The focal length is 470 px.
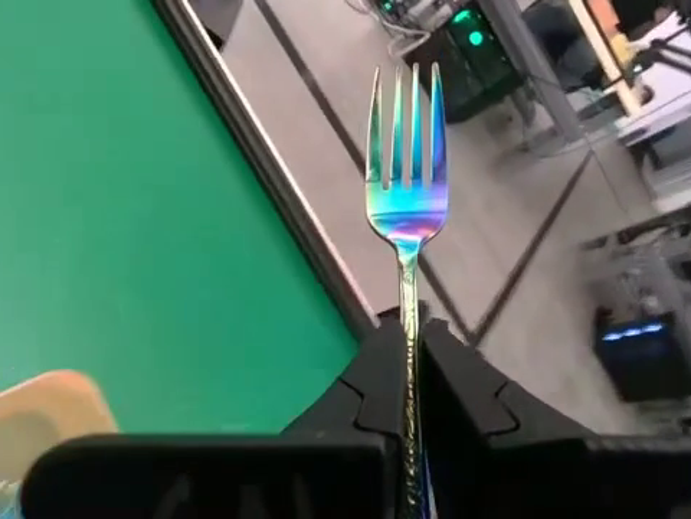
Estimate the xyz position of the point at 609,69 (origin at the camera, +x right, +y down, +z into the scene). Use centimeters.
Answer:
(130.7, -93.6, 223.3)

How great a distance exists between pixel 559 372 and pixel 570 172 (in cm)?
205.5

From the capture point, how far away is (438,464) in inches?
3.12

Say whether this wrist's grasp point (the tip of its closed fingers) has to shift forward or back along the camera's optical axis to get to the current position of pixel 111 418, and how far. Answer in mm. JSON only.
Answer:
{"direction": "forward", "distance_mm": 199}

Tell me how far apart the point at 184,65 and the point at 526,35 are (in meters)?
2.37

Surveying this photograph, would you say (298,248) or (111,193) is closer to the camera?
(111,193)

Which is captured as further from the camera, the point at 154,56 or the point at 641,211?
the point at 641,211

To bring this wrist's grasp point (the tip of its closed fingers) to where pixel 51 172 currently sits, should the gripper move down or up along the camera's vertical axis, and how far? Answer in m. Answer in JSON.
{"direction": "up", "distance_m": 0.082}

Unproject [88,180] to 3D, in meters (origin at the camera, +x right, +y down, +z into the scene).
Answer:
(-0.192, -0.059, 0.356)

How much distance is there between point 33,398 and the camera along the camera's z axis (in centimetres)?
28.6

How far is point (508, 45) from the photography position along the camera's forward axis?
2358mm

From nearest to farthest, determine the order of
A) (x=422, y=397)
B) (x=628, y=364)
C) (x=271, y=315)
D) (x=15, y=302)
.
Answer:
(x=422, y=397)
(x=15, y=302)
(x=271, y=315)
(x=628, y=364)

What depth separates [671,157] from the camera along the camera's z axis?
14.330 feet

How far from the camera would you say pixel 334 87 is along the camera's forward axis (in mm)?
2087

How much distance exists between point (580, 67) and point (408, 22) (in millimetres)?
1021

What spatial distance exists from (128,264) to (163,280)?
0.03 metres

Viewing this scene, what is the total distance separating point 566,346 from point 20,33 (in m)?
2.87

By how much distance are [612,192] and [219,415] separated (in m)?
5.02

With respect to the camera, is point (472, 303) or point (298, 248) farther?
point (472, 303)

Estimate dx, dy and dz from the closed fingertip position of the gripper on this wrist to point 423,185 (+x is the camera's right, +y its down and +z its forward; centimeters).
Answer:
(0.5, -3.8, 1.1)

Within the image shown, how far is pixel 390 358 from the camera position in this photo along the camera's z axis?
8.2 cm

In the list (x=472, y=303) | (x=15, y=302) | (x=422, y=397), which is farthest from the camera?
(x=472, y=303)

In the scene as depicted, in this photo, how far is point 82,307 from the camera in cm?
32.3

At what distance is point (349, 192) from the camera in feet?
6.19

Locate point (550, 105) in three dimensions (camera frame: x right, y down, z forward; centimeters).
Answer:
(112.1, -83.6, 248.6)

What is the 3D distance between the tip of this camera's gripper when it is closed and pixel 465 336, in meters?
2.03

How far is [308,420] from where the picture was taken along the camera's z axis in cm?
6.2
